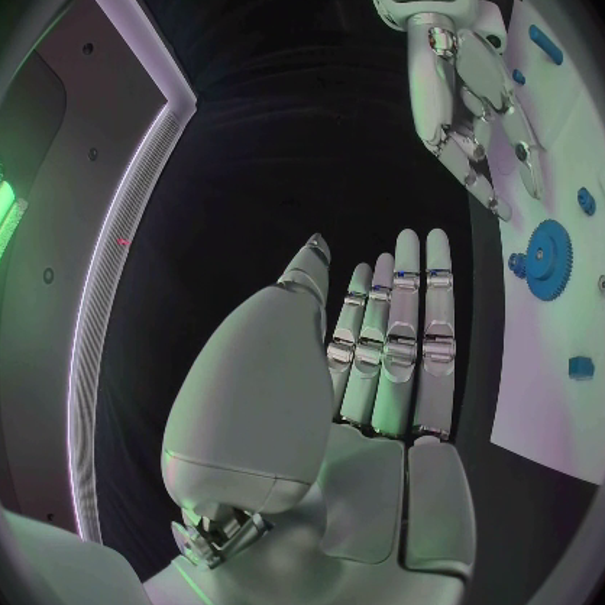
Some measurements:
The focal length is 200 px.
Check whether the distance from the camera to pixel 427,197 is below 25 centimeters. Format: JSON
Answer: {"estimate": false}
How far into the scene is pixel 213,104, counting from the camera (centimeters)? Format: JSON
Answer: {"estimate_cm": 104.9}
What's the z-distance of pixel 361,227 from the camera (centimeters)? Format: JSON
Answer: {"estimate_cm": 63.4}
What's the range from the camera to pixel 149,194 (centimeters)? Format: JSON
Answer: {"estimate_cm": 99.6}
